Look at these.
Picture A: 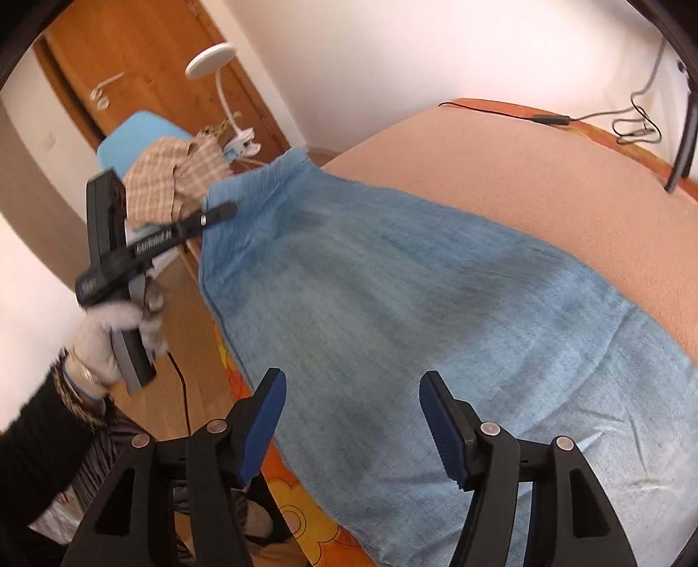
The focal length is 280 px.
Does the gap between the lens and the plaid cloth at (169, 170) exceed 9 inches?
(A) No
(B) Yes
B
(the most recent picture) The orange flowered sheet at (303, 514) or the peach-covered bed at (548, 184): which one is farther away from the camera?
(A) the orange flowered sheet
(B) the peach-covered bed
B
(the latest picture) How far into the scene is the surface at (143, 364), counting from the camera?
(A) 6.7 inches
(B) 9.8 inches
A
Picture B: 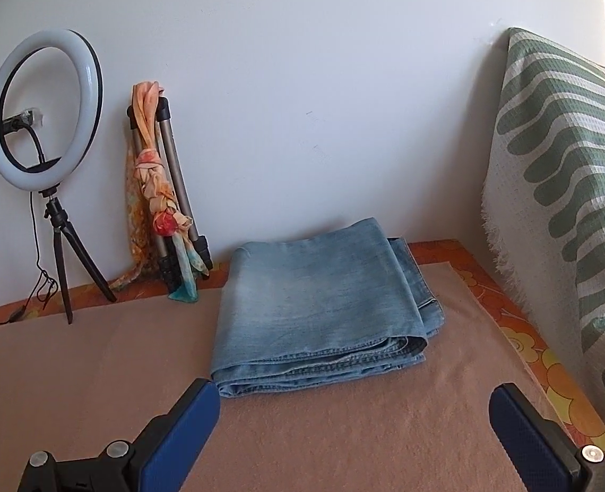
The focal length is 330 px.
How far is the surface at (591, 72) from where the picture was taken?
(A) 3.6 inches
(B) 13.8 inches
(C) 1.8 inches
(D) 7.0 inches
B
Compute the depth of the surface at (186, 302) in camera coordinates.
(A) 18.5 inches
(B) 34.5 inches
A
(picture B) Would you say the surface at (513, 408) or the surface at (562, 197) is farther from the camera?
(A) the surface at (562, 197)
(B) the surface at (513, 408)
A
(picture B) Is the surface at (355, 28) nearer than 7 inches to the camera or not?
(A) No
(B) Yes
A
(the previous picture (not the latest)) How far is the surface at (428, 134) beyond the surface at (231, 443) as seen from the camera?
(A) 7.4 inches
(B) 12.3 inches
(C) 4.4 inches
B
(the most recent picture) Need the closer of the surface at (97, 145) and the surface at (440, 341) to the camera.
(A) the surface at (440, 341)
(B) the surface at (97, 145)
A
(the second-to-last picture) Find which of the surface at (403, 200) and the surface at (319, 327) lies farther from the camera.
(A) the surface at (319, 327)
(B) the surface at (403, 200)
B
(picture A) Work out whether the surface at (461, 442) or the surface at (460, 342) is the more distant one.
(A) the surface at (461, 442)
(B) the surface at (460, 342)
B
